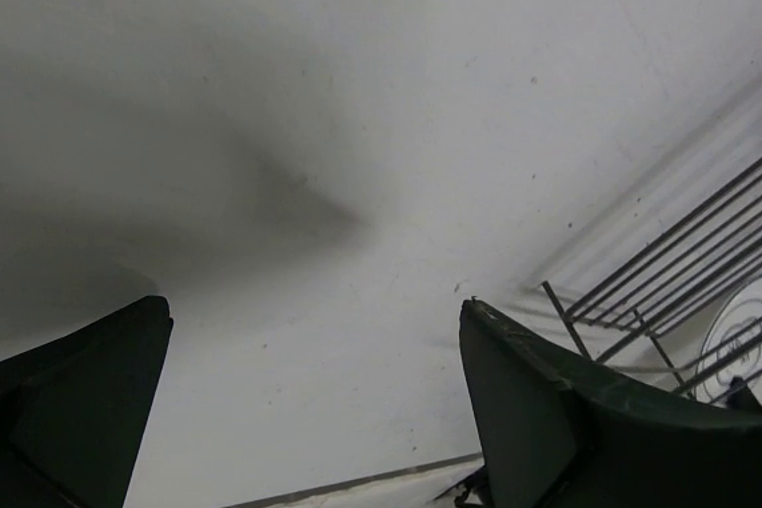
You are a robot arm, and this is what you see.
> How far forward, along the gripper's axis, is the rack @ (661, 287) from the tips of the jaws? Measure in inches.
~5.3 in
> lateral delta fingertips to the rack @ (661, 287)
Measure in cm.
Right 24.1 cm
